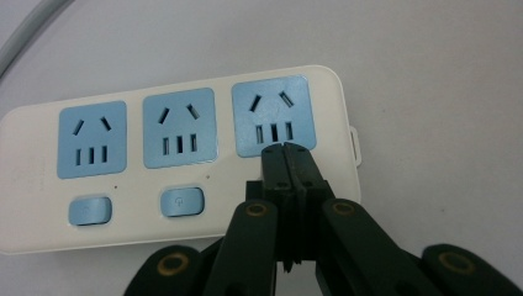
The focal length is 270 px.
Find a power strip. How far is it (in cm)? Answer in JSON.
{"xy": [130, 163], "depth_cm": 12.0}
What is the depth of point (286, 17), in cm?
16.1
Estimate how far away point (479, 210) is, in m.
0.131
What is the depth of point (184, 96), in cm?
12.3
